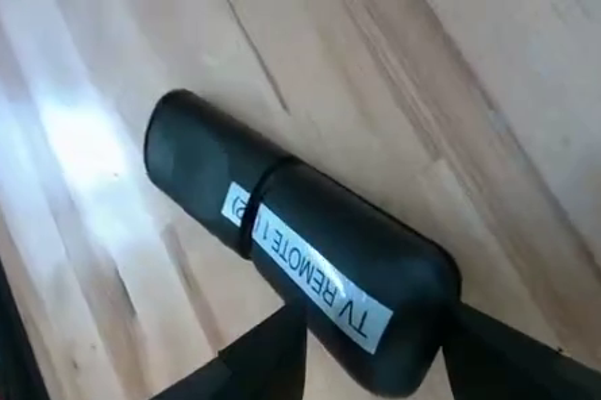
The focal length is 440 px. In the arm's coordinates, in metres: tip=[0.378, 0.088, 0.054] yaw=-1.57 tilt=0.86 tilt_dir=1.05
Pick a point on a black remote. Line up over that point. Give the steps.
Black remote: pixel (309, 257)
Going straight down, the gripper lands at: (378, 324)
Error right in the picture ≈ -0.017 m
Error up in the picture ≈ 0.016 m
Picture right, in the arm's axes = (cos(yaw), sin(yaw)) = (cos(-1.57), sin(-1.57)) = (0.001, -1.000)
Picture up, in the arm's axes = (-sin(yaw), cos(yaw)) = (1.000, 0.001)
Move = error right · picture right + error up · picture up = -0.017 · (0.001, -1.000) + 0.016 · (1.000, 0.001) = (0.016, 0.017) m
New position = tip + move = (0.378, 0.088) + (0.016, 0.017) = (0.394, 0.105) m
Length of the move = √(0.016² + 0.017²) = 0.023 m
Lined up before the move (within 0.02 m)? 0.023 ≥ 0.02, so no
